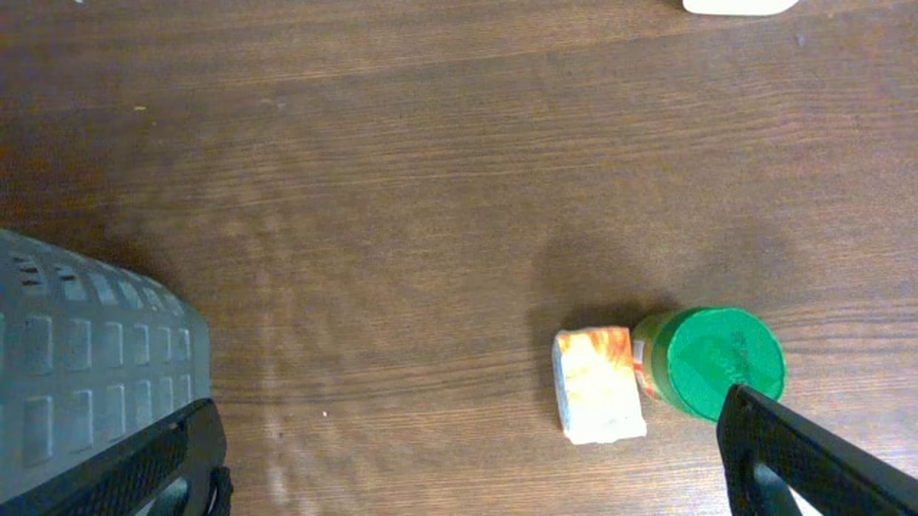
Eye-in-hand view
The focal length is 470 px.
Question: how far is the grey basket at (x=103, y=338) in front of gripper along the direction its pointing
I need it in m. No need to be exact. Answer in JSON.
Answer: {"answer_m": 0.13}

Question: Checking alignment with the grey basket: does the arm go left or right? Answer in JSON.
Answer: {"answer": "left"}

